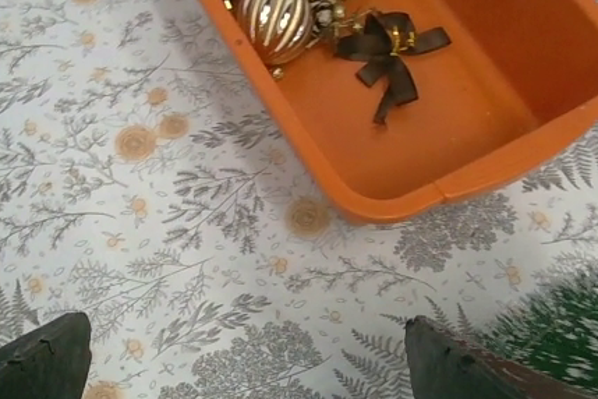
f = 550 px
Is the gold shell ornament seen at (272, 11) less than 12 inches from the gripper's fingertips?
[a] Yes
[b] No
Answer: b
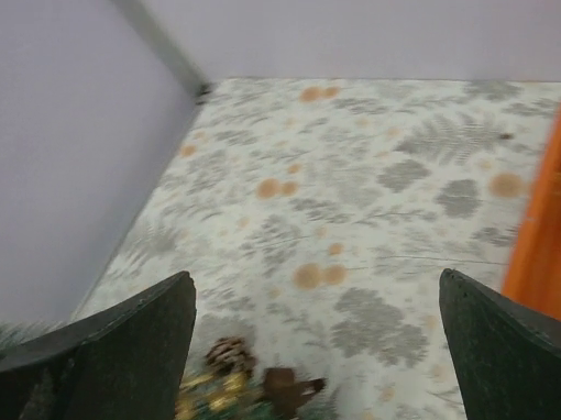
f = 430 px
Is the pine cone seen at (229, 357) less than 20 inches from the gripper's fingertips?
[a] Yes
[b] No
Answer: a
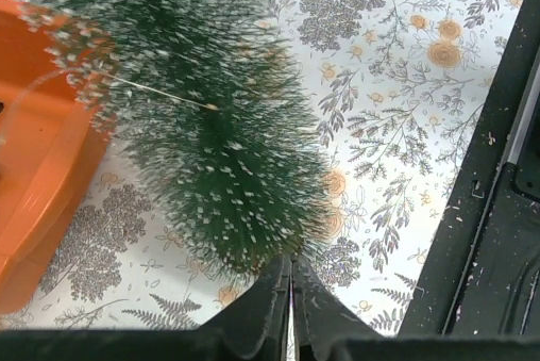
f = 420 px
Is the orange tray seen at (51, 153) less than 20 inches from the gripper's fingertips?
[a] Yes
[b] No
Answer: a
